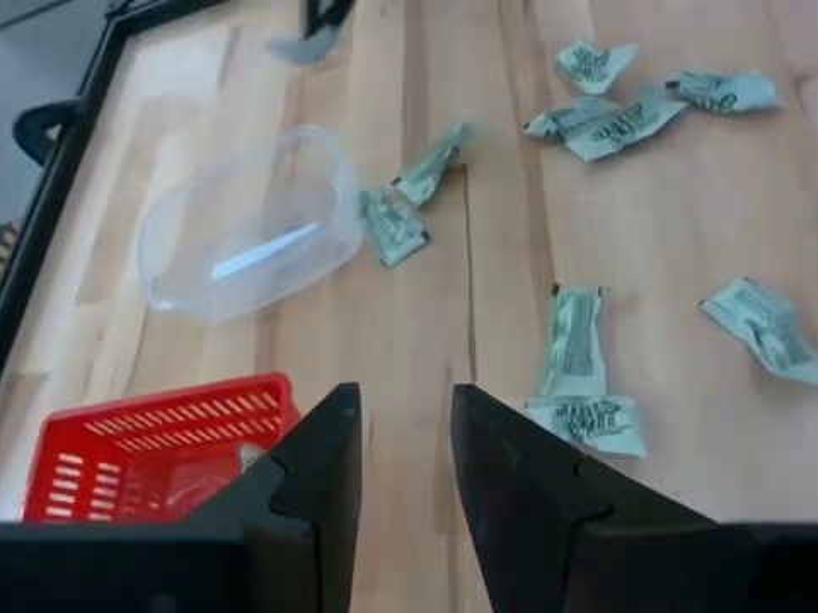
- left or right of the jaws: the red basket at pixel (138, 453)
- Left.
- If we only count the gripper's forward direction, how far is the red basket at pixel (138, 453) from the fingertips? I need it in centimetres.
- Roughly 18 cm.
